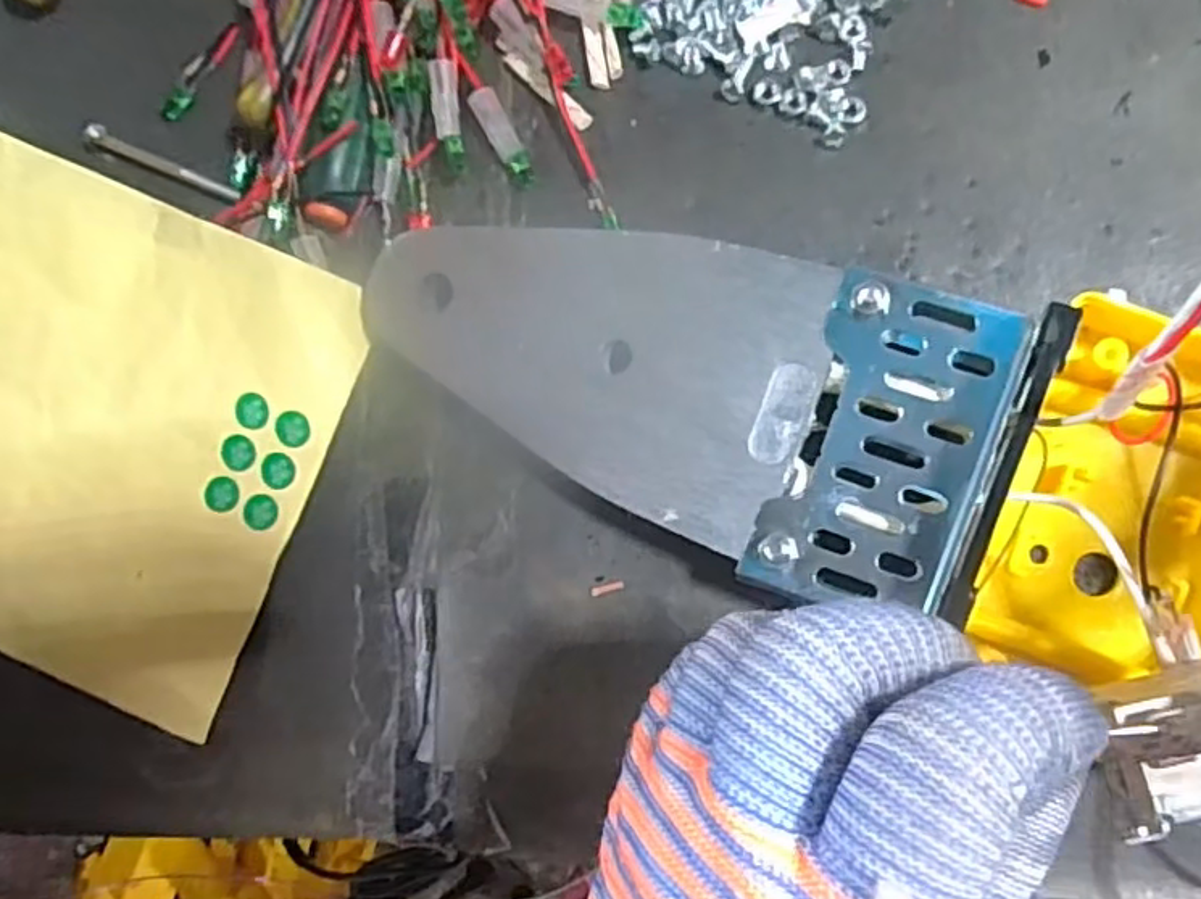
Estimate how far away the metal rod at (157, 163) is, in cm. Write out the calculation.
Endpoints: (82, 130), (234, 202)
Actual size: about 4.6 cm
Size in the image = sqrt((234 - 82)^2 + (202 - 130)^2) = 168 px
Focal length: about 910 px
Depth = focal length * actual size / size in the image = 910 * 4.6 / 168 = 24.9 cm
